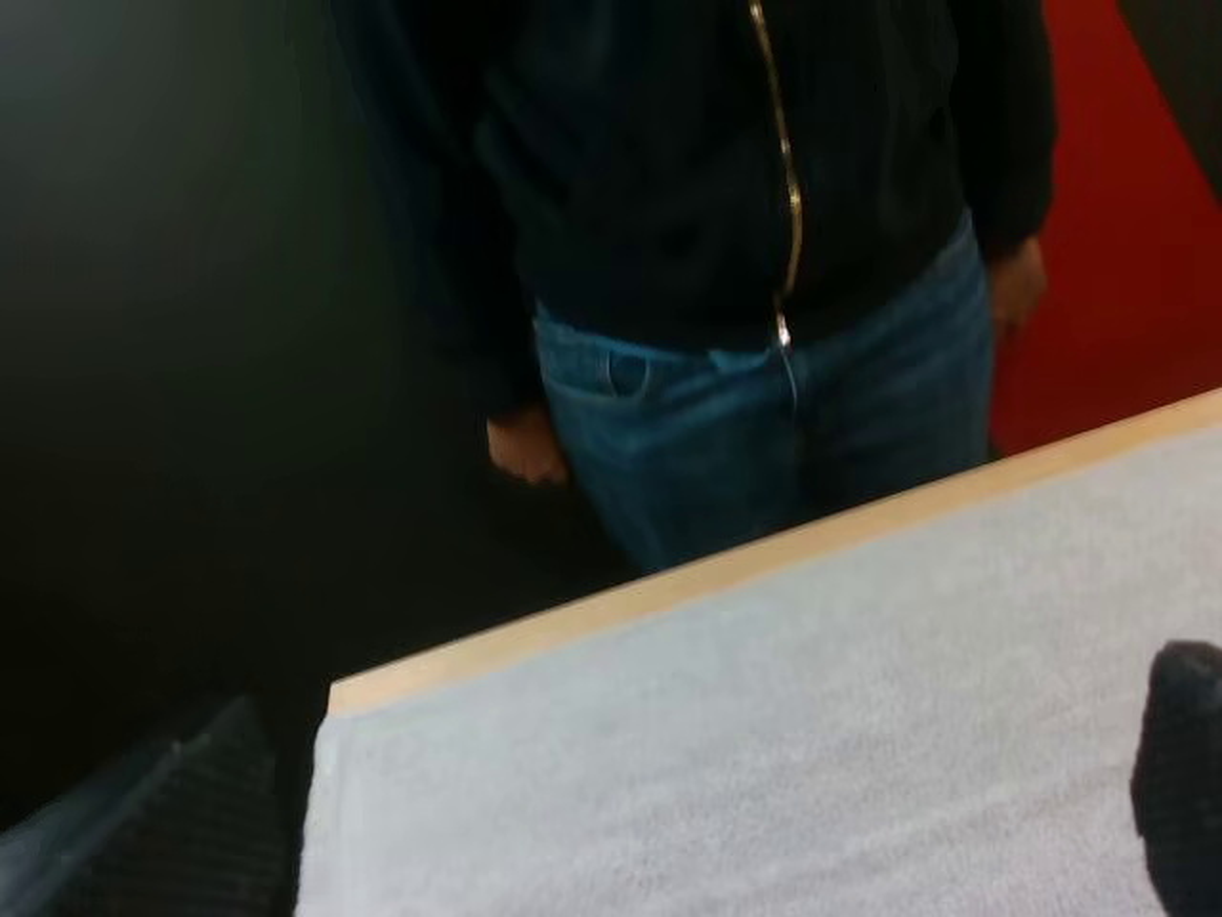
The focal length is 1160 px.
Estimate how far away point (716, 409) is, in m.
0.919
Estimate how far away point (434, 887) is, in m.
0.673
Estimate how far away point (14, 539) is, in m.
1.197
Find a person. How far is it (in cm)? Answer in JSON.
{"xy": [764, 289], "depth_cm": 86.8}
